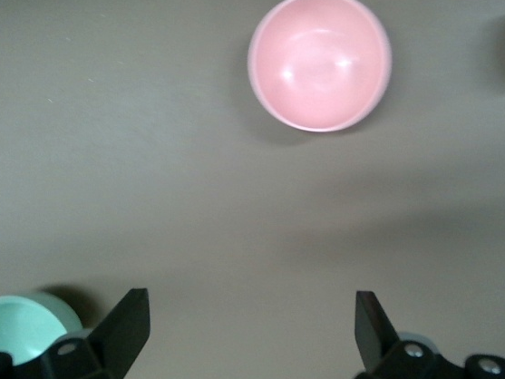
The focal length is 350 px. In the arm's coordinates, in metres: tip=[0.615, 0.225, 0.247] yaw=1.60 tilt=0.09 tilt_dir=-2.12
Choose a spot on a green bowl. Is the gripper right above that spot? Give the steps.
Green bowl: pixel (24, 323)
Going straight down, the gripper lands at: (283, 206)
Gap right in the image ≈ -0.333 m
Gap up in the image ≈ -0.150 m
Image right, in the arm's axes = (cos(yaw), sin(yaw)) = (cos(1.60), sin(1.60)) = (-0.029, 1.000)
Image up, in the arm's axes = (-sin(yaw), cos(yaw)) = (-1.000, -0.029)
Move = gap right * image right + gap up * image up = -0.333 * (-0.029, 1.000) + (-0.150) * (-1.000, -0.029) = (0.160, -0.329) m
Target = tip + move = (0.615, 0.225) + (0.160, -0.329) = (0.775, -0.104) m
Distance to move = sqrt(0.160^2 + (-0.329)^2) = 0.366 m
Lined up (within 0.02 m)? 0.366 >= 0.02, so no
